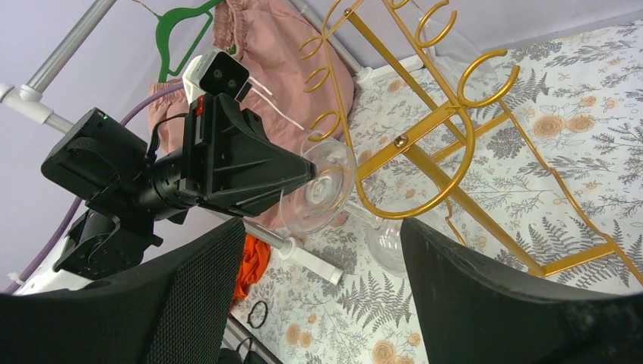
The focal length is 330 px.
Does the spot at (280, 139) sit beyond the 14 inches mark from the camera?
yes

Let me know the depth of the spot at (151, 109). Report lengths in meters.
0.550 meters

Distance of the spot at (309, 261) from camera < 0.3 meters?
no

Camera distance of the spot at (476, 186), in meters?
0.524 meters

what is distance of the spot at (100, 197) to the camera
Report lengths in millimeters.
294 millimeters

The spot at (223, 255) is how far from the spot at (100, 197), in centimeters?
23.7 centimeters

